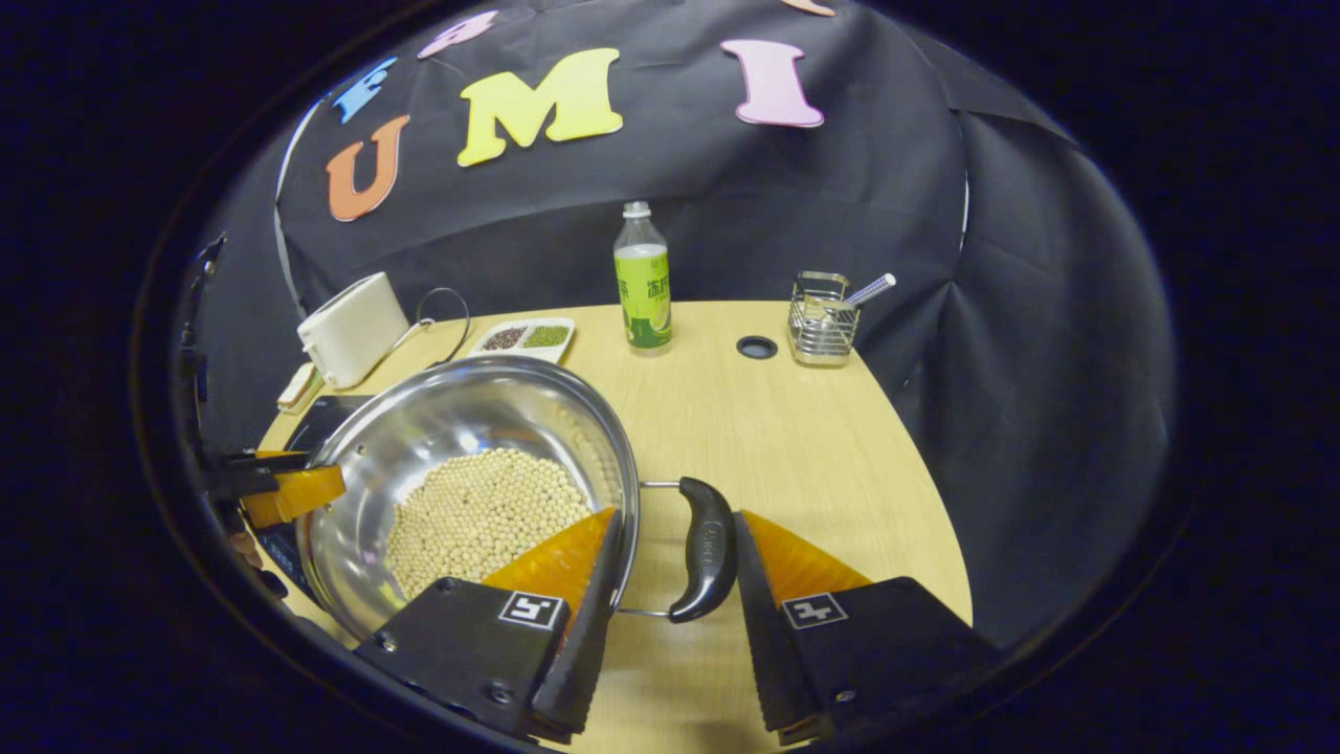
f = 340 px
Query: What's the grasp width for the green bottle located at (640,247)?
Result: Around 6.0 centimetres
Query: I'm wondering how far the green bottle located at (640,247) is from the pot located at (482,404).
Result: Around 25.1 centimetres
